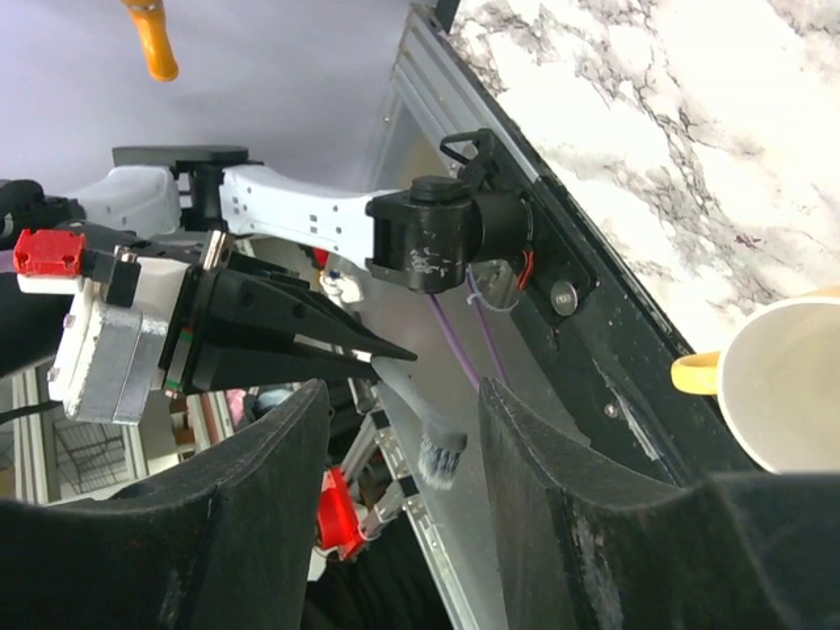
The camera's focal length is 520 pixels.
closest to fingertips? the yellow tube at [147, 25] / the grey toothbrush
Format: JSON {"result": "grey toothbrush"}
